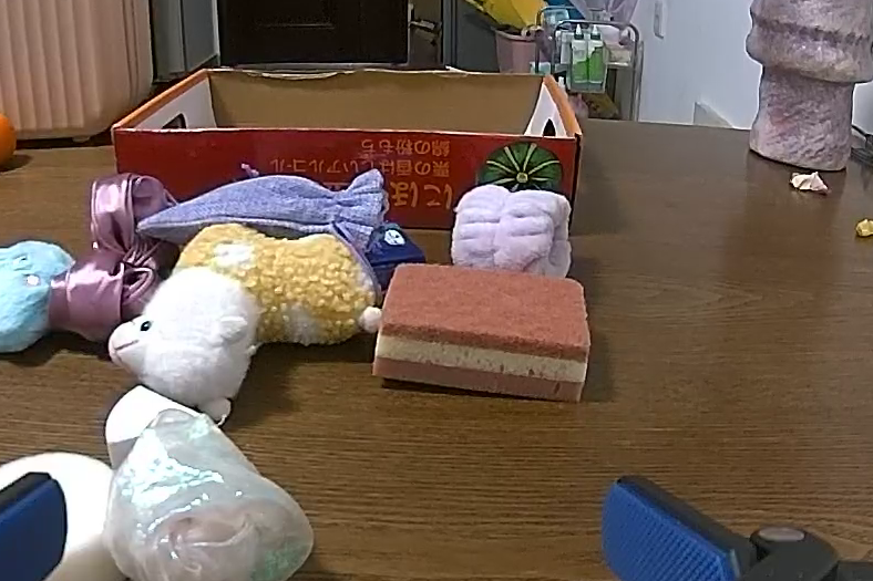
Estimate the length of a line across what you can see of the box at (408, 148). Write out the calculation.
Actual size ≈ 32.6 cm
Edge pixels: (113, 138), (579, 154)
Size in the image = √((579 - 113)² + (154 - 138)²) = 466 px
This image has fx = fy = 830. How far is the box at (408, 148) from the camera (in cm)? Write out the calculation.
Depth = focal length · actual size / size in the image = 830 · 32.6 / 466 = 58.1 cm
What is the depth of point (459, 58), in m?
3.276
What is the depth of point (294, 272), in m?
0.405
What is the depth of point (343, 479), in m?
0.334
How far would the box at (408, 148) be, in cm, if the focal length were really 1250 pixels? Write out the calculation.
Depth = focal length · actual size / size in the image = 1250 · 32.6 / 466 = 87.4 cm
